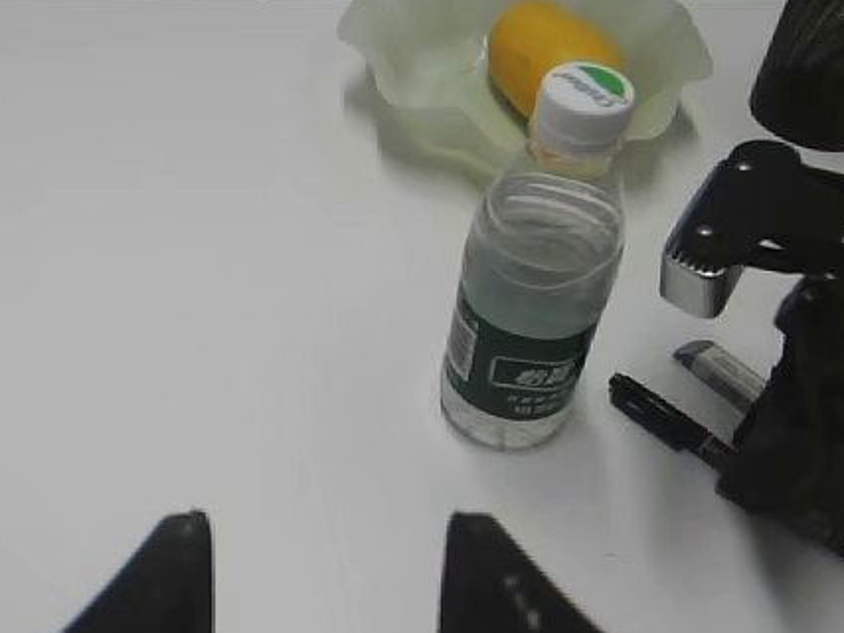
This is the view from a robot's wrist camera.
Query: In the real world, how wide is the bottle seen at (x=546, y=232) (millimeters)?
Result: 53 mm
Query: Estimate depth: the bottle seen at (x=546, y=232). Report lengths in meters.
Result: 0.33 m
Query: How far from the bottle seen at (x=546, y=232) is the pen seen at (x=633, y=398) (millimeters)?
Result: 131 mm
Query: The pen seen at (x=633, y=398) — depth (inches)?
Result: 17 in
